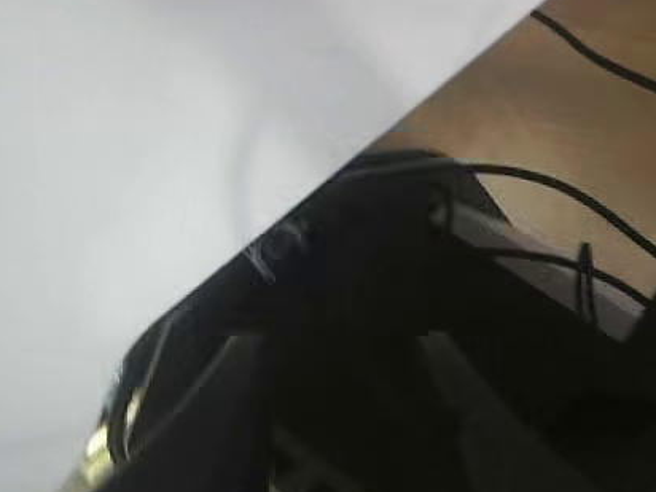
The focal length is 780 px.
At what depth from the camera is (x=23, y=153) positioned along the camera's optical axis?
0.887 feet

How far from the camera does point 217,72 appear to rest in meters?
0.287

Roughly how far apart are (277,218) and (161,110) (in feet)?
0.193

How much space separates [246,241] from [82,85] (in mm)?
81

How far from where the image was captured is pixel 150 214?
0.929ft

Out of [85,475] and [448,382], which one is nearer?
[448,382]

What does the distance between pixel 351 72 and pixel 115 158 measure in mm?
95

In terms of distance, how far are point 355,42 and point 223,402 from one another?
22.8cm

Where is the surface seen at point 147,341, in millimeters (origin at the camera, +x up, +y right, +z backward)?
(-35, -67, -295)

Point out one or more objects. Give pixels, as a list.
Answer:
- brown floor [645, 18]

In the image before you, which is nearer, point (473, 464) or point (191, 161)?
point (473, 464)

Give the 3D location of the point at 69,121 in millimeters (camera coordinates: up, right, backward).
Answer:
(44, -91, -274)

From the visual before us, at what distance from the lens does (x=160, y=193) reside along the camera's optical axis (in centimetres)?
28.4

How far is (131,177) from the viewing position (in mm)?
281

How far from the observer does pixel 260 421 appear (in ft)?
0.341

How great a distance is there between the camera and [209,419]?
92mm

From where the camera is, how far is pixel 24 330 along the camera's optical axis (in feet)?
0.900

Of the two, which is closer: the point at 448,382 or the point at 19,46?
the point at 448,382
